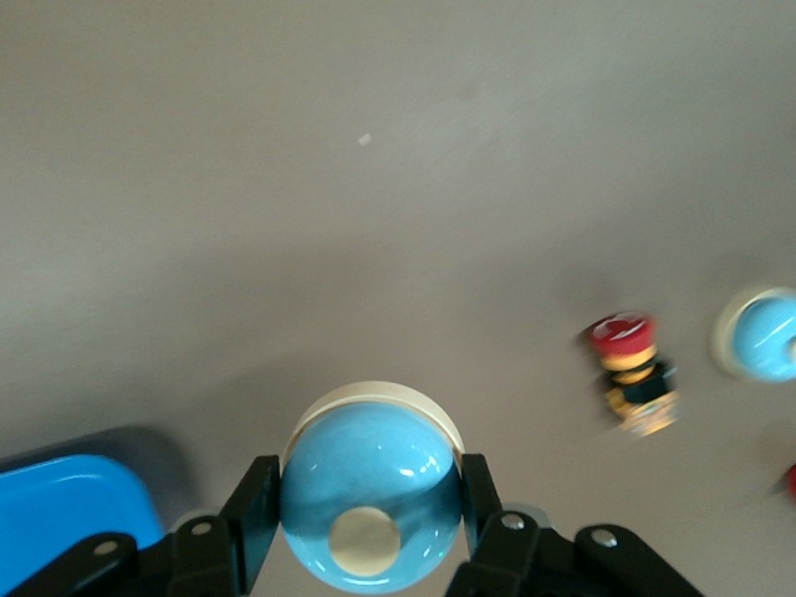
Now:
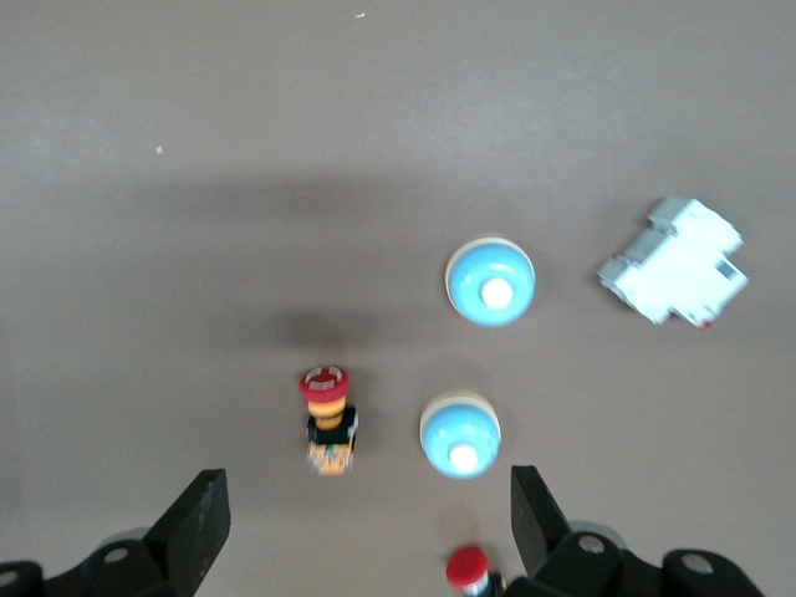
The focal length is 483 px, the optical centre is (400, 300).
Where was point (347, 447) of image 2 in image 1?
[667, 393]
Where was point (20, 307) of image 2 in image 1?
[250, 389]
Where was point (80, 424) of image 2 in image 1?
hidden
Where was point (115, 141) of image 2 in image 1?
[313, 154]
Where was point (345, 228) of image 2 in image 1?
[584, 159]
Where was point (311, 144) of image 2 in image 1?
[526, 80]
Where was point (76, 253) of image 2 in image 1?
[299, 300]
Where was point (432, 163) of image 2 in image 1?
[654, 55]
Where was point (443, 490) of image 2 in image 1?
[756, 410]
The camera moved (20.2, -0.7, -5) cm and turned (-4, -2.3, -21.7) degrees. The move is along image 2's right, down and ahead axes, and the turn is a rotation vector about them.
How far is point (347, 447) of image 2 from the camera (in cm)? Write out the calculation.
Match in image 1: (667, 393)
Lens distortion: small
Without the rotation = (667, 393) rotated by (4, 2.3, 21.7) degrees = (640, 456)
Parallax in x = 640 - 347 = 293 px
Pixels from centre = 640 - 400 = 240 px
Depth = (focal length * move right - pixels from centre * move ahead) / parallax = (483 * 20.2 - 240 * (-5)) / 293 = (9756.6 - (-1200)) / 293 = 10956.6 / 293 = 37.4 cm
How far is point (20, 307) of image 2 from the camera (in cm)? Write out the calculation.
Match in image 1: (250, 389)
Lens distortion: small
Without the rotation = (250, 389) rotated by (4, 2.3, 21.7) degrees = (256, 298)
Parallax in x = 256 - 20 = 236 px
Pixels from centre = 256 - 400 = -144 px
Depth = (focal length * move right - pixels from centre * move ahead) / parallax = (483 * 20.2 - (-144) * (-5)) / 236 = (9756.6 - 720) / 236 = 9036.6 / 236 = 38.3 cm
